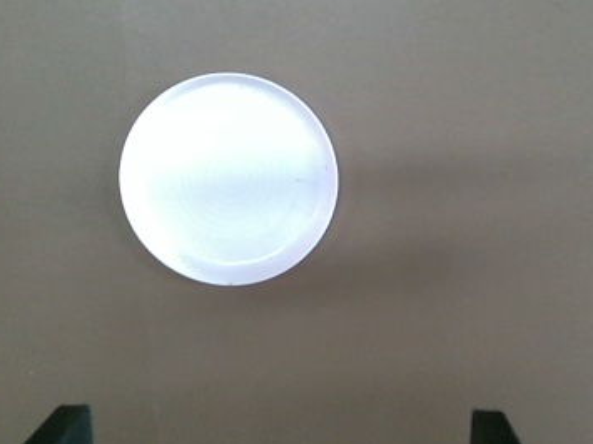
> How wide is the pink plate @ <229, 179> from the gripper's point of view?
187 millimetres
> Camera-to-pink plate @ <229, 179> range?
567 millimetres
